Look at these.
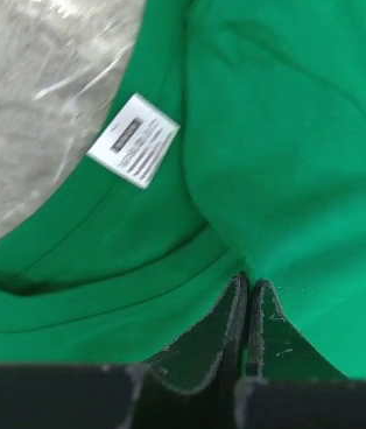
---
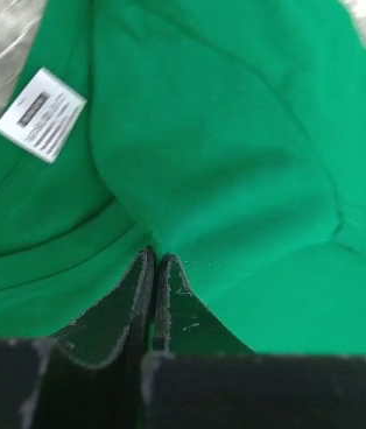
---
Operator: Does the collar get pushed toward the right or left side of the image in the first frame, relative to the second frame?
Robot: Right.
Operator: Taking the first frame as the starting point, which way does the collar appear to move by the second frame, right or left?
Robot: Left.
